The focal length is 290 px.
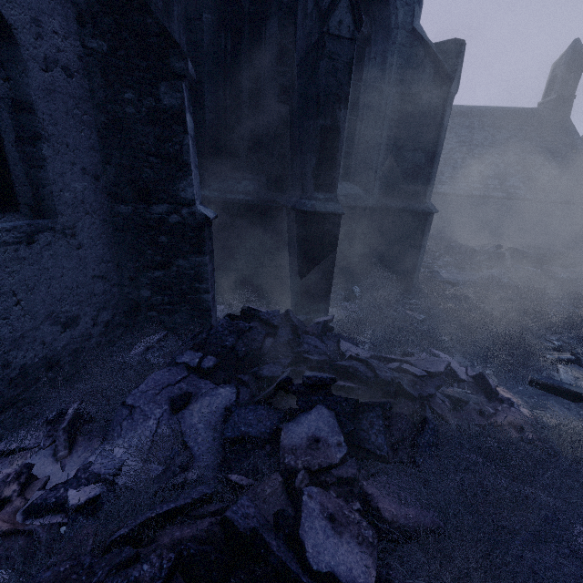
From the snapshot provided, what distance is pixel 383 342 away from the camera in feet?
16.8

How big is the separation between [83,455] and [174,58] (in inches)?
173

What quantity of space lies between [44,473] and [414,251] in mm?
7192

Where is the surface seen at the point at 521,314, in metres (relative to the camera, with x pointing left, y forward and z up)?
(-5.34, 6.77, -0.54)

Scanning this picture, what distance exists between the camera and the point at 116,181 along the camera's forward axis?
382 centimetres

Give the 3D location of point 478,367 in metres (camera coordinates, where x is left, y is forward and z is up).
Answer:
(-3.10, 4.83, -1.26)

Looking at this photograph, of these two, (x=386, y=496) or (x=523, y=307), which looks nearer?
(x=386, y=496)

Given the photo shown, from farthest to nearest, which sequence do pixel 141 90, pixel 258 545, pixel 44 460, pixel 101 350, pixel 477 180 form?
pixel 477 180 > pixel 101 350 > pixel 141 90 > pixel 44 460 > pixel 258 545

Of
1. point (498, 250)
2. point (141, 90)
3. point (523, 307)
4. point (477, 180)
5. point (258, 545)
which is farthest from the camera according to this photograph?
point (477, 180)

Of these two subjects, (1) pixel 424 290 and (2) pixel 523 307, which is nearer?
(2) pixel 523 307

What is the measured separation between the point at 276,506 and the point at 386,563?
0.82m

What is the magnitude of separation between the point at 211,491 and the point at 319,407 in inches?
44.8

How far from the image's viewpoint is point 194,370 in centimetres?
356

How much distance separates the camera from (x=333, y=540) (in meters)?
1.85

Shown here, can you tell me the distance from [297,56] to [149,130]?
9.94ft

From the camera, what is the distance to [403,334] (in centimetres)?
523

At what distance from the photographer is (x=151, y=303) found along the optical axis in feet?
14.7

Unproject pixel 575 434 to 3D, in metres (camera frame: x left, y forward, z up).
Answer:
(-3.11, 3.19, -1.57)

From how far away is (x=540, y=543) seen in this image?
90.3 inches

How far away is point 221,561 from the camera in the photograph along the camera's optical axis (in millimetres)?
1697

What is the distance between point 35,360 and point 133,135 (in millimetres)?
2854

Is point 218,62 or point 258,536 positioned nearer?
point 258,536

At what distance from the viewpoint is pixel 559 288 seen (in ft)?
30.0
